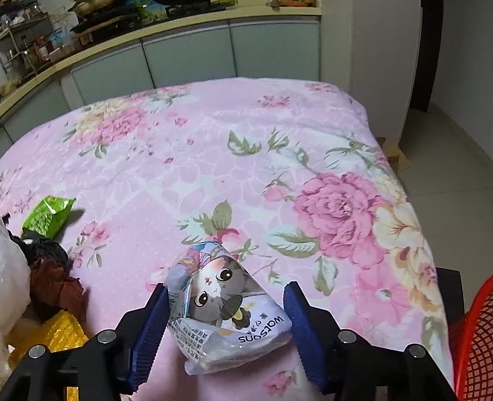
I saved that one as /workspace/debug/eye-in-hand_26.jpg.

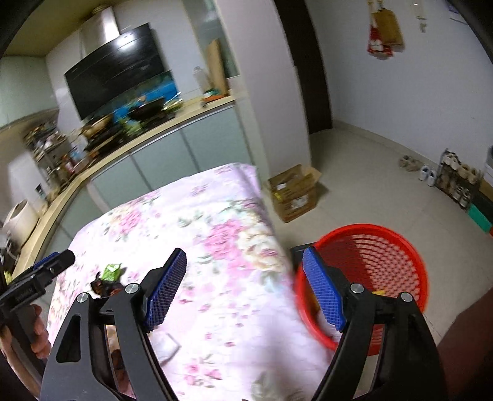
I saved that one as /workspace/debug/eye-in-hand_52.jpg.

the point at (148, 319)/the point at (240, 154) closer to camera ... the point at (148, 319)
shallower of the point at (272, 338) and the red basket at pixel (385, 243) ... the point at (272, 338)
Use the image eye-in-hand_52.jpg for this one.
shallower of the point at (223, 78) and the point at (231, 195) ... the point at (231, 195)
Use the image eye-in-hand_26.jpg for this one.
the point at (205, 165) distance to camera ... 22 cm
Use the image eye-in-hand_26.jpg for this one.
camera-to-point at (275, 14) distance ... 81 cm
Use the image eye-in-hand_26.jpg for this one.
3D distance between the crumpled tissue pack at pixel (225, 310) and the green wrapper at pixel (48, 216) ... 19 cm
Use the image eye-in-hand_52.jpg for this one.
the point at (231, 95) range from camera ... 107 cm
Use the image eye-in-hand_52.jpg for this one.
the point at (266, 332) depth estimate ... 18 cm
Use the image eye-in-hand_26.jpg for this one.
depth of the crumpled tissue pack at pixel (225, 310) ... 10 cm
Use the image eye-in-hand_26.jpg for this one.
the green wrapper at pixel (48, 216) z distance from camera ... 17 cm
